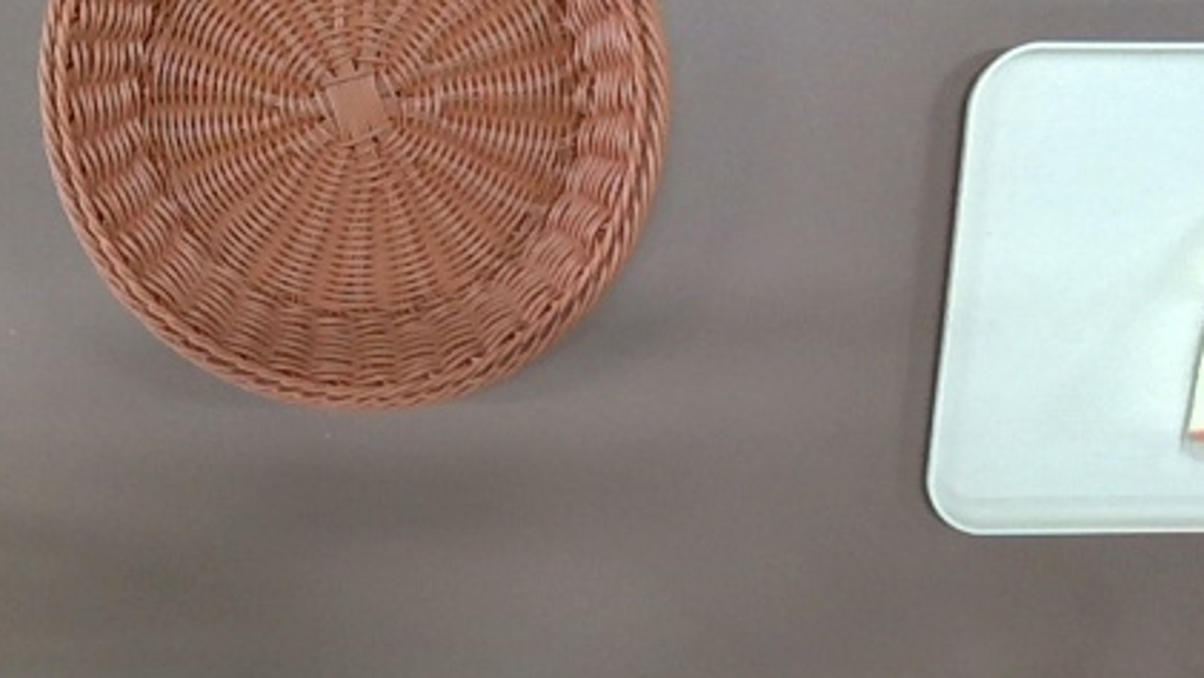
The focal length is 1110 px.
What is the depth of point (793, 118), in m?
0.572
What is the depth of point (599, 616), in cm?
64.4
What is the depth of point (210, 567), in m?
0.636
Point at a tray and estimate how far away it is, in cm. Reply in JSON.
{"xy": [1108, 158], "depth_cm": 57.5}
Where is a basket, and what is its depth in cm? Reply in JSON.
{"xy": [353, 67], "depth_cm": 55.4}
